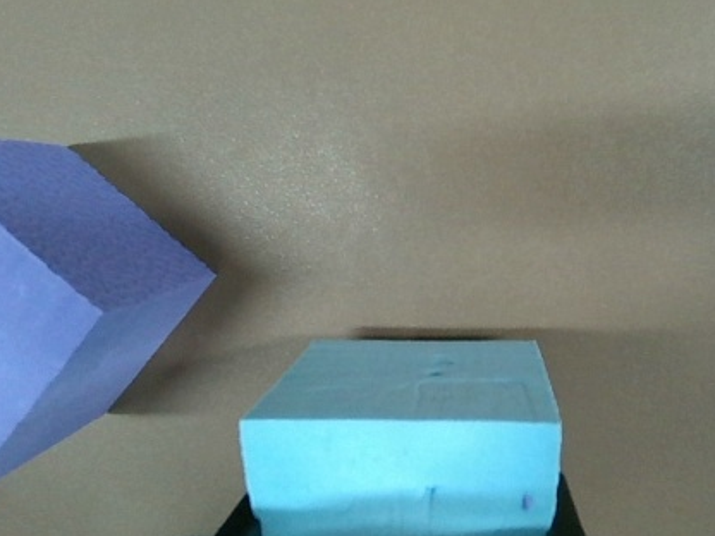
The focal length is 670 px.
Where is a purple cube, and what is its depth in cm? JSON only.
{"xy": [16, 311], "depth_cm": 14.5}
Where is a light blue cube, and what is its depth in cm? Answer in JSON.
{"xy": [404, 519], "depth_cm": 12.9}
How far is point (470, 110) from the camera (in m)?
0.189
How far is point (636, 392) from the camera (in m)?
0.197
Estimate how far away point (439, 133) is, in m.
0.190
